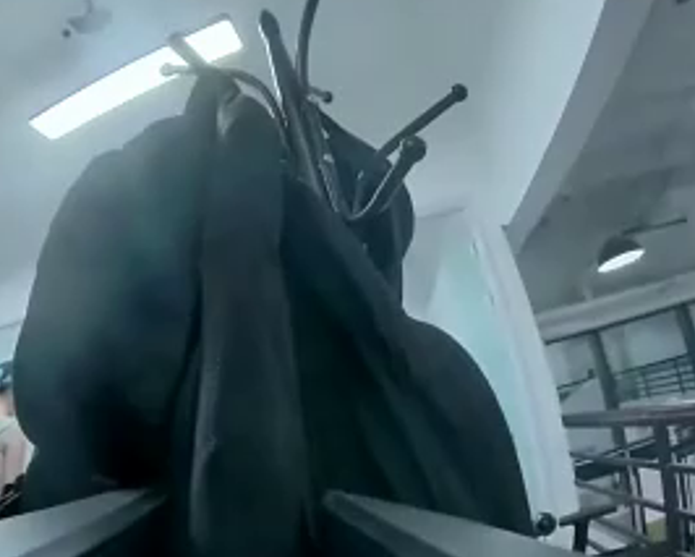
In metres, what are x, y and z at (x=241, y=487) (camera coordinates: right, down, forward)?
(-0.023, 0.049, 0.083)

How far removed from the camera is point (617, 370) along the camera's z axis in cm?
456.6

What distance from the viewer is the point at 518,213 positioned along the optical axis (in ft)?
6.907

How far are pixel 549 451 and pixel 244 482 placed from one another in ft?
7.576

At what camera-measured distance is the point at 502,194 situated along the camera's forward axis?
222.6 cm

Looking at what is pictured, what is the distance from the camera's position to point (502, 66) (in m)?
1.772

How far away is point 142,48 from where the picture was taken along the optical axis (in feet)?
6.789

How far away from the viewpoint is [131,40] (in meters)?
2.009

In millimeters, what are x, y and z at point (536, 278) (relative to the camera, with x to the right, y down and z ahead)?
(1992, -16, 4151)

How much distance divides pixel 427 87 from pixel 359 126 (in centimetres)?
54.0

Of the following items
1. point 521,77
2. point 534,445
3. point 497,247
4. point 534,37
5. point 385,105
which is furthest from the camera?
point 385,105

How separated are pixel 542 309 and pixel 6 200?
213.03 inches

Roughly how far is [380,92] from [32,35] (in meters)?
2.276

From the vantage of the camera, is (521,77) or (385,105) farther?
(385,105)

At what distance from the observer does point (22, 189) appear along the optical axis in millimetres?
2534

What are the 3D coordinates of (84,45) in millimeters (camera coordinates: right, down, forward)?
(-1538, -1499, 1924)

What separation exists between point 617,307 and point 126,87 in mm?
4932

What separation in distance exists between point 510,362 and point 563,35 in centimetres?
153.4

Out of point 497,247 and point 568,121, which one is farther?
point 497,247

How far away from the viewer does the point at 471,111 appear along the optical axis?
8.049ft

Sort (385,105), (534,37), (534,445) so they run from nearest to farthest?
(534,37) < (534,445) < (385,105)

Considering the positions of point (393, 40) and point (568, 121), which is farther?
point (393, 40)

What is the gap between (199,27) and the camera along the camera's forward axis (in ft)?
4.688
